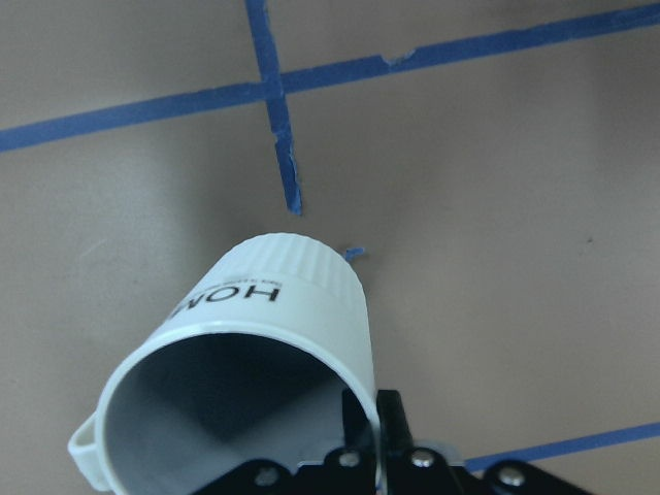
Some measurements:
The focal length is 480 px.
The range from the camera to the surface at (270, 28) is 8.8 inches.
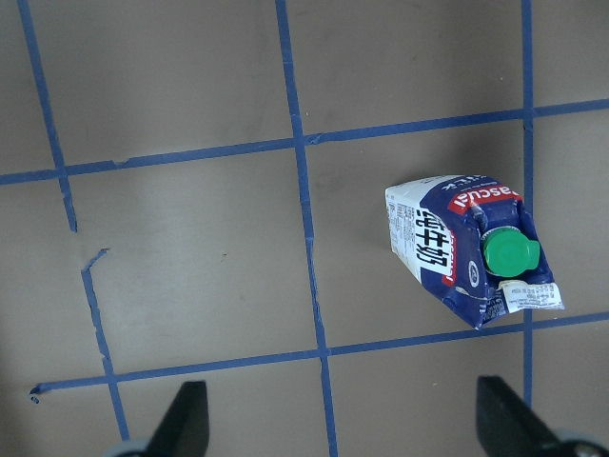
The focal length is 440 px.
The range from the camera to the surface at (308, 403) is 20.5 inches.
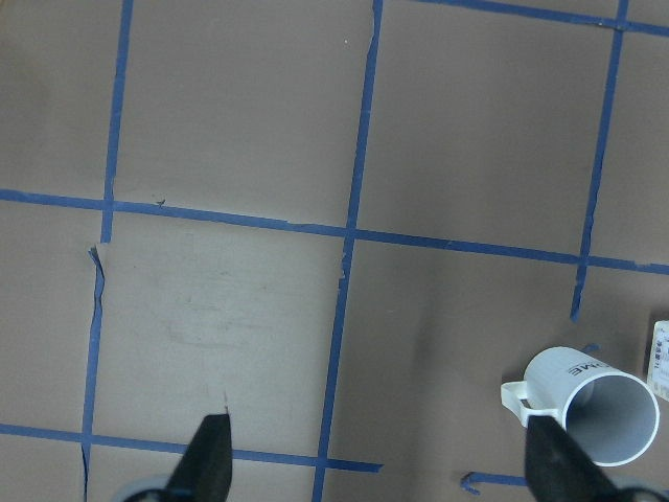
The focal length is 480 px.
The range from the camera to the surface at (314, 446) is 19.6 inches.
